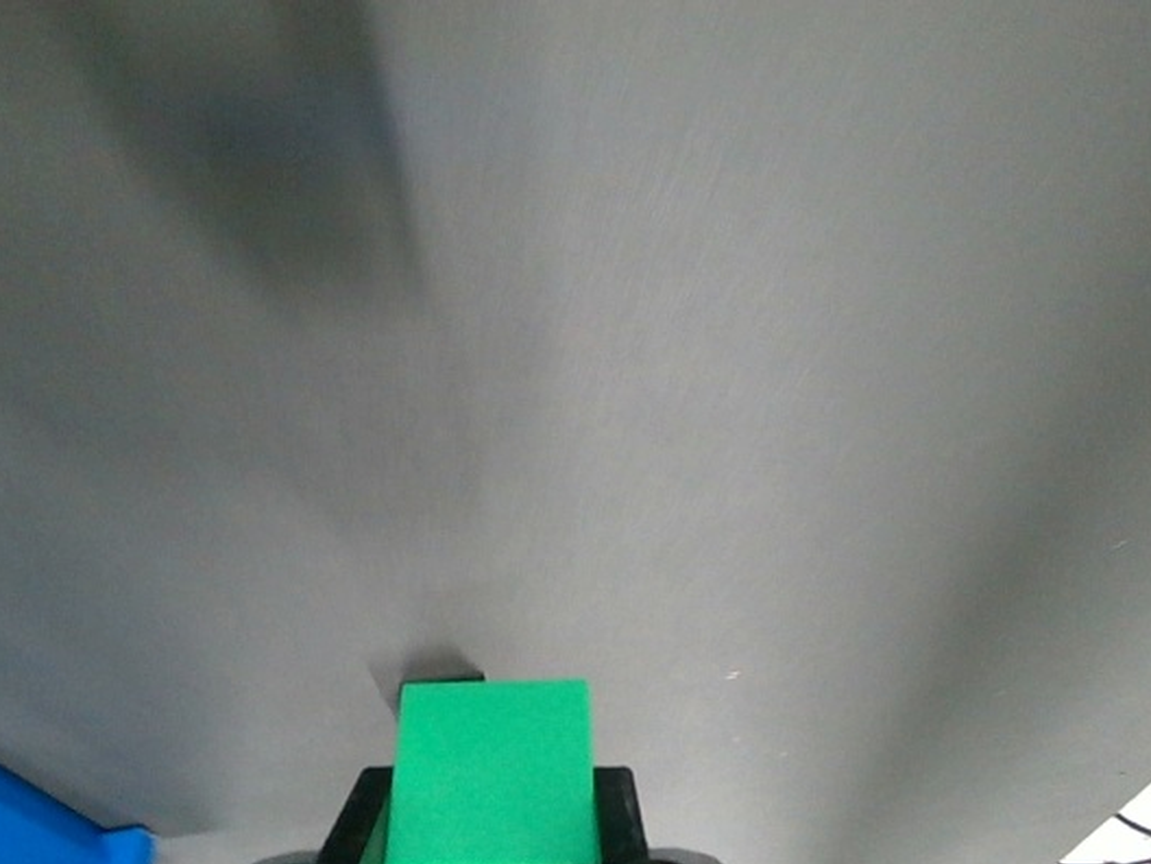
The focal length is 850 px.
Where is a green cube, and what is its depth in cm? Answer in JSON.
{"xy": [491, 801], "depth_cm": 13.8}
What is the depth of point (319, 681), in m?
0.325
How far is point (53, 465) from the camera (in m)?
0.230
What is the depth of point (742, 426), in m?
0.247
